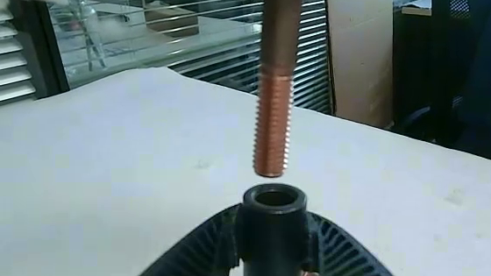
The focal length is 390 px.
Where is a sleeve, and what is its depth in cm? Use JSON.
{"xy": [273, 251], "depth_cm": 11.9}
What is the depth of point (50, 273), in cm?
30.2
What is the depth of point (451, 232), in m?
0.331
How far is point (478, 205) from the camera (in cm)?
36.4
